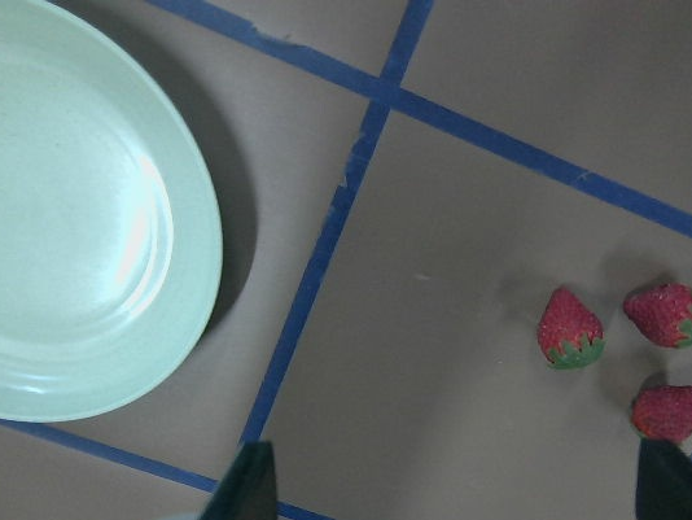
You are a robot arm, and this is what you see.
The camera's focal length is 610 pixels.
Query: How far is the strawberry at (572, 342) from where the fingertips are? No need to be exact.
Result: About 14 centimeters
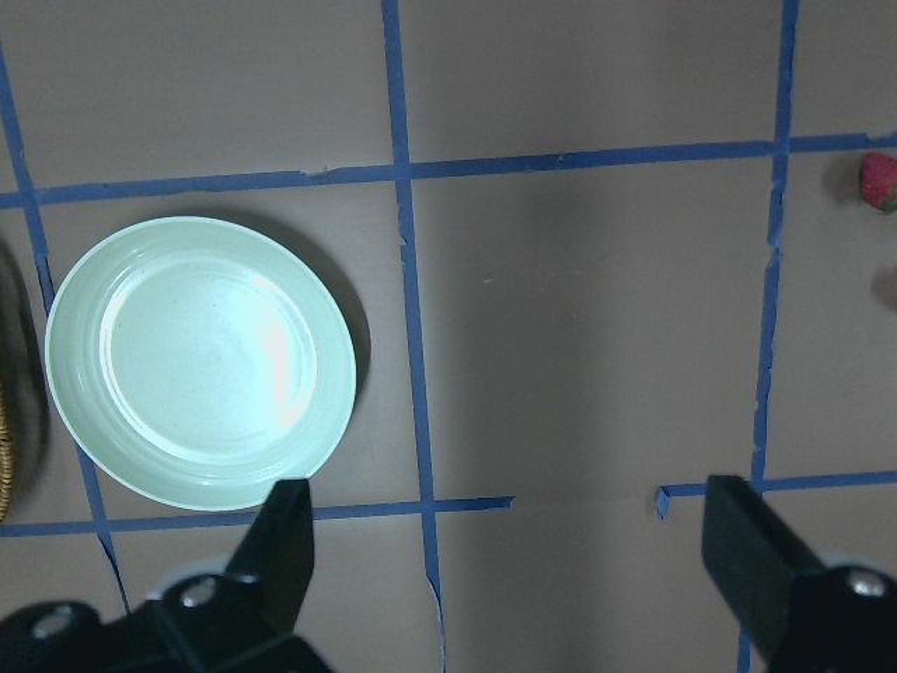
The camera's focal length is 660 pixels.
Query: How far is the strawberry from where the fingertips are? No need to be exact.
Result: About 37 centimeters
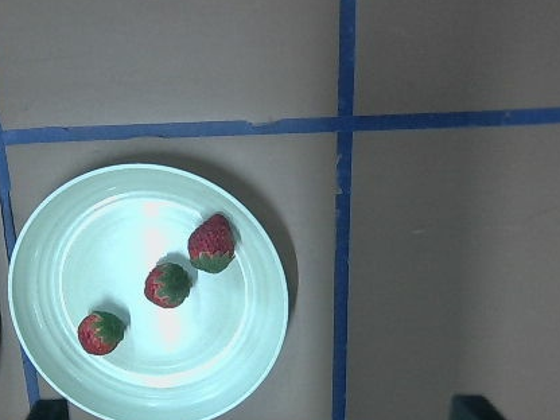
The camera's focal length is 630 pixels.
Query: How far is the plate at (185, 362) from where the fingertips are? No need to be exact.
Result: About 31 centimeters
